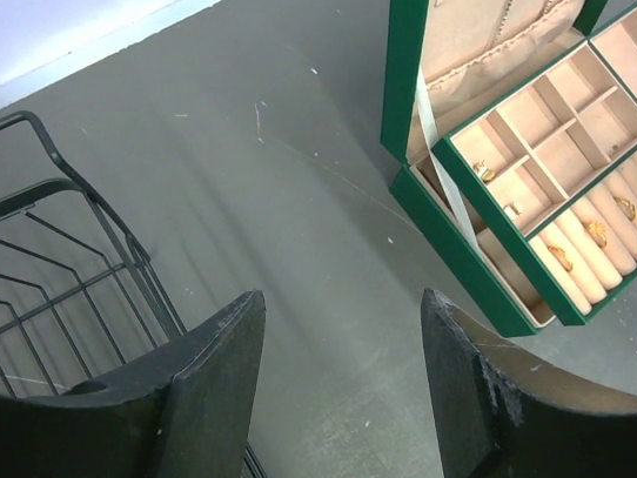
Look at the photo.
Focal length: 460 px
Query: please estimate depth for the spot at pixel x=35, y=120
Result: About 224 millimetres.
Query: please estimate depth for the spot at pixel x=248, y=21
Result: About 471 millimetres.
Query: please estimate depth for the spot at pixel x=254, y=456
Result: About 364 millimetres.
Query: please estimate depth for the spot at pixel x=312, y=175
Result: About 433 millimetres.
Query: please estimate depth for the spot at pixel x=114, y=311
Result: About 391 millimetres.
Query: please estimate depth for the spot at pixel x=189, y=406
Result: About 81 millimetres.
